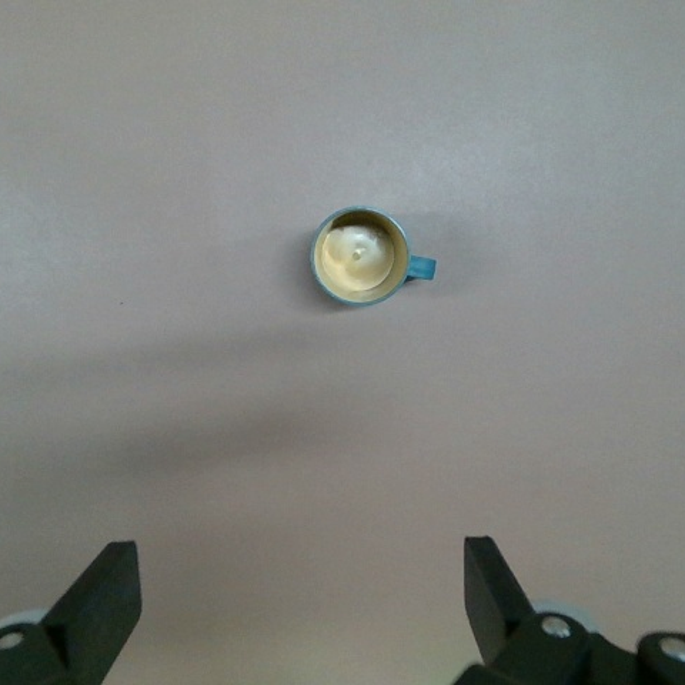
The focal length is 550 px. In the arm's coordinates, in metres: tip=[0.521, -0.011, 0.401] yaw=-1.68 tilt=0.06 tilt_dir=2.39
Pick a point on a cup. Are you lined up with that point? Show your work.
Cup: at (361, 260)
Where the gripper would land: (341, 338)
Offset right in the image ≈ 0.022 m
Offset up in the image ≈ 0.079 m
Image right, in the arm's axes = (cos(yaw), sin(yaw)) = (cos(-1.68), sin(-1.68)) = (-0.109, -0.994)
Image up, in the arm's axes = (-sin(yaw), cos(yaw)) = (0.994, -0.109)
Move = offset right · image right + offset up · image up = 0.022 · (-0.109, -0.994) + 0.079 · (0.994, -0.109) = (0.076, -0.030) m
Goal = tip + move = (0.521, -0.011) + (0.076, -0.030) = (0.597, -0.041) m
Distance to move = √(0.076² + (-0.030)²) = 0.082 m
Lined up (within 0.02 m)? 0.082 ≥ 0.02, so no
